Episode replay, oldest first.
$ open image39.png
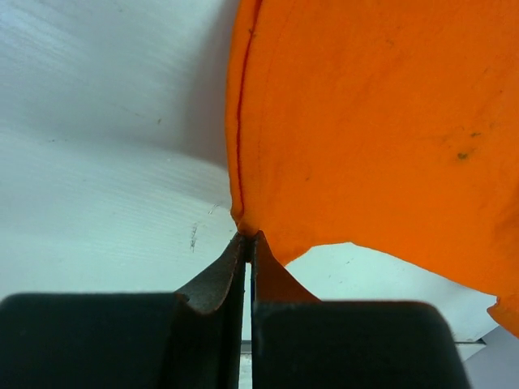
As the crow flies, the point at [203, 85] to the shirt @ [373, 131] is 11.0 centimeters.
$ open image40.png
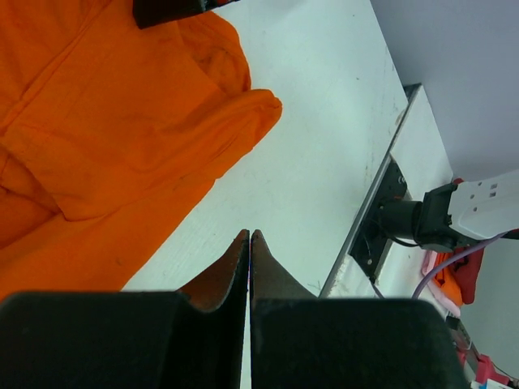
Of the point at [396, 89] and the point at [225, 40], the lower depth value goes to the point at [225, 40].
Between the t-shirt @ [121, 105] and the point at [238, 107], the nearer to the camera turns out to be the t-shirt @ [121, 105].
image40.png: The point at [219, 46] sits 29.2 centimeters from the camera.
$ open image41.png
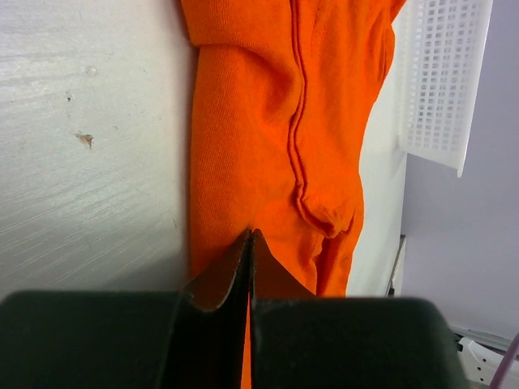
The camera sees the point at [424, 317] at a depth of 3.3 centimeters.
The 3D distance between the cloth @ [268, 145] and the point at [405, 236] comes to 85.8 centimeters.
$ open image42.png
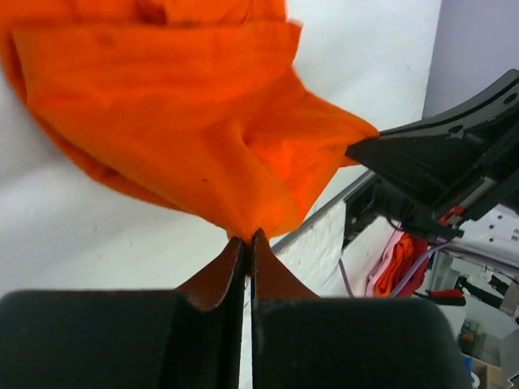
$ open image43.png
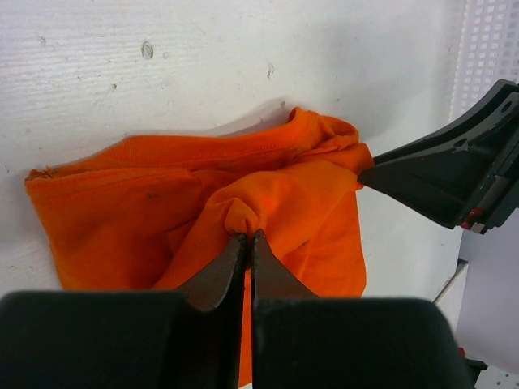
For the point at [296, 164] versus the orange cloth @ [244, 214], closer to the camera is the orange cloth @ [244, 214].
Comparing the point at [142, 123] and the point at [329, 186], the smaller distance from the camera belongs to the point at [142, 123].
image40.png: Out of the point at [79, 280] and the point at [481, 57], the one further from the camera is the point at [481, 57].
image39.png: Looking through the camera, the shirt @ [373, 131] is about 19.7 centimeters away.
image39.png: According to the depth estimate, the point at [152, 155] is 15.8 centimeters from the camera.
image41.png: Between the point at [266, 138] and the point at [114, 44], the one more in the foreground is the point at [114, 44].
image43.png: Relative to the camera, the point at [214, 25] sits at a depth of 18.9 centimeters.
